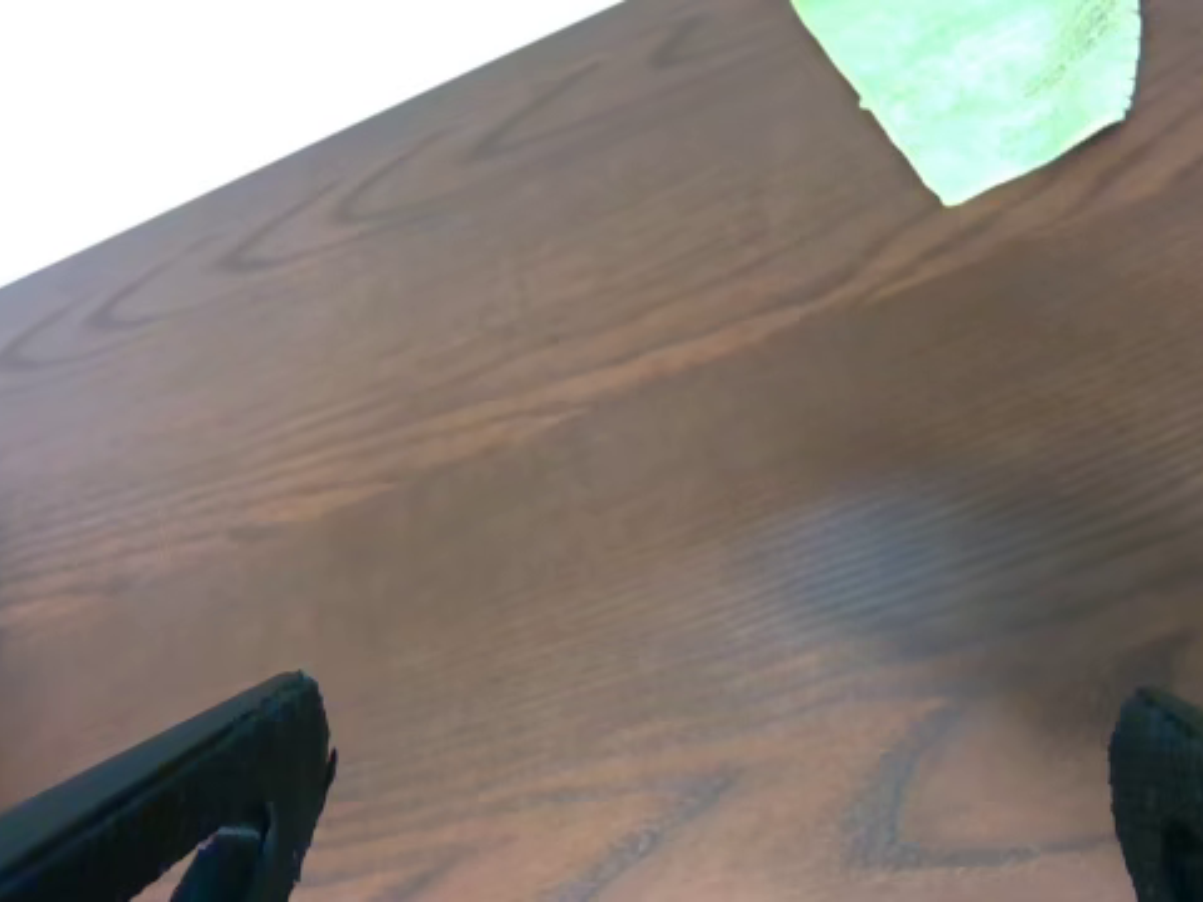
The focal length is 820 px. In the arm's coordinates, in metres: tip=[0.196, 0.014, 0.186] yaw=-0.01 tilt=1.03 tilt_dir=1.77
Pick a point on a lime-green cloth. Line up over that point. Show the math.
Lime-green cloth: at (988, 78)
Going straight down, the gripper lands at: (920, 882)
Gap right in the image ≈ 0.081 m
Gap up in the image ≈ 0.359 m
Image right, in the arm's axes = (cos(yaw), sin(yaw)) = (cos(-0.01), sin(-0.01)) = (1.000, -0.010)
Image up, in the arm's axes = (-sin(yaw), cos(yaw)) = (0.010, 1.000)
Move = gap right × image right + gap up × image up = 0.081 × (1.000, -0.010) + 0.359 × (0.010, 1.000) = (0.085, 0.358) m
Target = tip + move = (0.196, 0.014) + (0.085, 0.358) = (0.281, 0.372) m
Distance to move = √(0.085² + 0.358²) = 0.368 m
Lined up before moving (within 0.02 m)? 0.368 ≥ 0.02, so no
